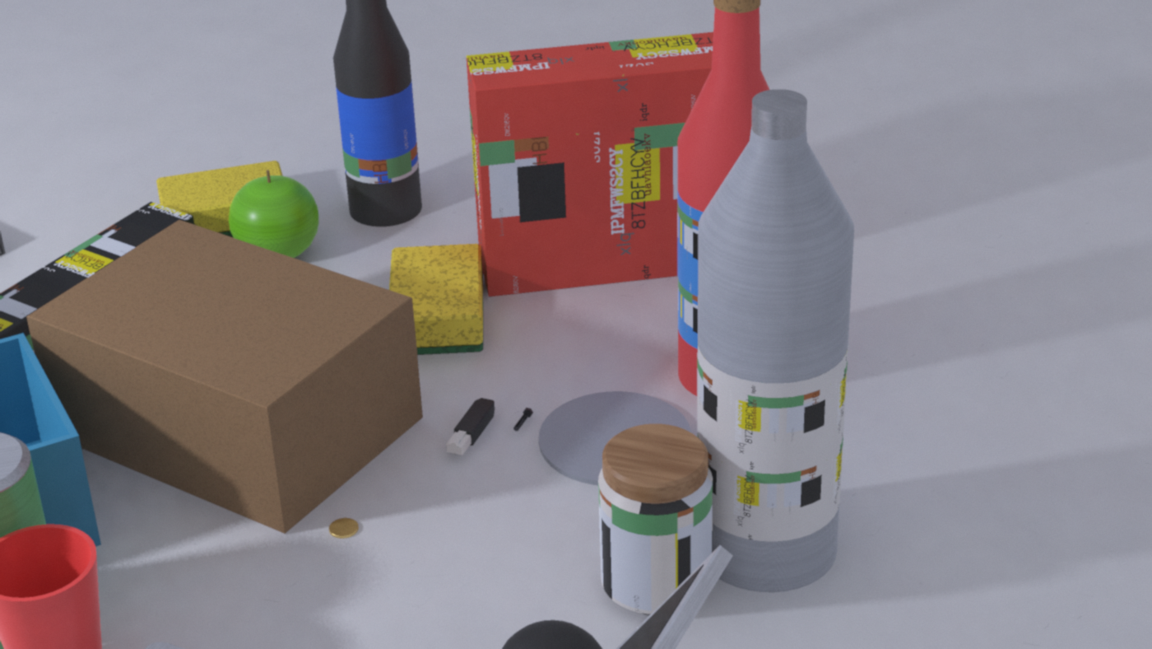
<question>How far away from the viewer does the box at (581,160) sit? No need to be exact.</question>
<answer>Along the camera's viewing axis, the box at (581,160) is 1.4 m out.</answer>
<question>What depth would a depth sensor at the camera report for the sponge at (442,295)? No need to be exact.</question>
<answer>The sponge at (442,295) is at a depth of 1.4 m.</answer>
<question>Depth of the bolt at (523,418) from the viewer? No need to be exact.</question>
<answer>From the lens, the bolt at (523,418) is about 1.4 m away.</answer>
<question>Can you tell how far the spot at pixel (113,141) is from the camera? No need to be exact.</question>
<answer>The distance from the camera to the spot at pixel (113,141) is 1.7 m.</answer>
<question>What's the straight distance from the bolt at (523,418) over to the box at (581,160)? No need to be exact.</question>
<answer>The distance separating the bolt at (523,418) and the box at (581,160) is roughly 0.2 m.</answer>
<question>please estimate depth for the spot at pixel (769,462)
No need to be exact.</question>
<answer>From the viewpoint of this photo, the spot at pixel (769,462) is 1.1 m away.</answer>
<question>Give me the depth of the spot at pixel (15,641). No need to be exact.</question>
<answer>Relative to the camera, the spot at pixel (15,641) sits at a depth of 1.1 m.</answer>
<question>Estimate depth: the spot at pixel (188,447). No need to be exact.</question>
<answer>The distance between the lens and the spot at pixel (188,447) is 1.3 m.</answer>
